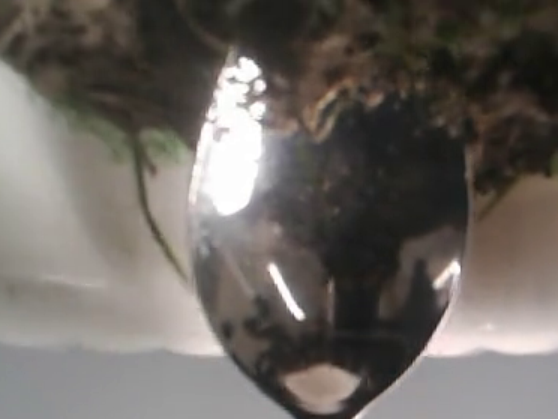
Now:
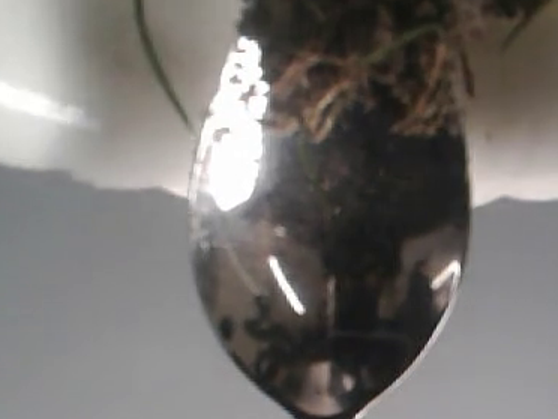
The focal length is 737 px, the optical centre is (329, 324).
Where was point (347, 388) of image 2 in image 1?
moved
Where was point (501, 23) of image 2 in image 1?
[477, 197]
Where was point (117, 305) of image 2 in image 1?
[118, 369]
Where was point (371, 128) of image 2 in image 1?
moved
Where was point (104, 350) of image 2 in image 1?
[104, 415]
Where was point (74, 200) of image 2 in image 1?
hidden
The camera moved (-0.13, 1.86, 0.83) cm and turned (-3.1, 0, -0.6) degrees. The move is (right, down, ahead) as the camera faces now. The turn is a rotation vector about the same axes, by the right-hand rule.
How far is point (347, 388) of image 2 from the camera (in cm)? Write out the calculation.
Same point in image 1: it moved, so can't triangulate
Depth by eye ~ 11.4 cm
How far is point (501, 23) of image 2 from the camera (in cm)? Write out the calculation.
Same point in image 1: (477, 197)
Lens distortion: small
Without the rotation = (477, 197) rotated by (3.1, 0, 0.6) degrees = (480, 157)
Disparity in y = 157 - 23 = 134 px
Pixels from centre = 157 - 324 = -167 px
Depth = (focal length * move down - pixels from centre * move ahead) / disparity = (737 * 1.86 - (-167) * 0.83) / 134 = (1370.82 - (-138.61)) / 134 = 1509.43 / 134 = 11.3 cm
